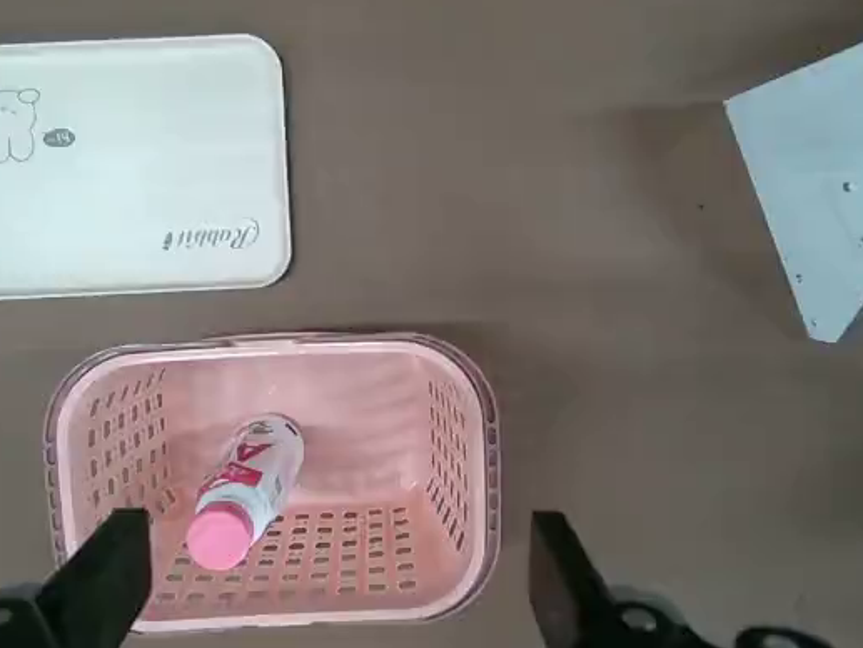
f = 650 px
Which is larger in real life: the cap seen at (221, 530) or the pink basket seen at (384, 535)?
the pink basket

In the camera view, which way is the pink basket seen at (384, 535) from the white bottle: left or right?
right

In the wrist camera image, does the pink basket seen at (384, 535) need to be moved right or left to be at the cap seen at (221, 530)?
left

